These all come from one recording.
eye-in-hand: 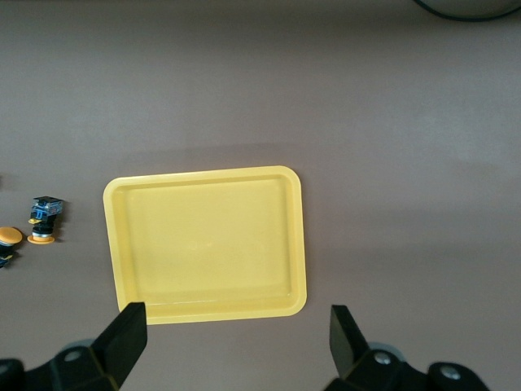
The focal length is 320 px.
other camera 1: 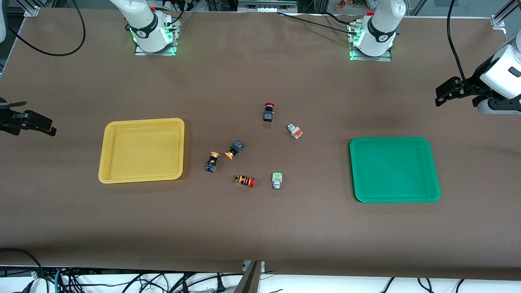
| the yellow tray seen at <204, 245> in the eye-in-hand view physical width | 0.334 metres |
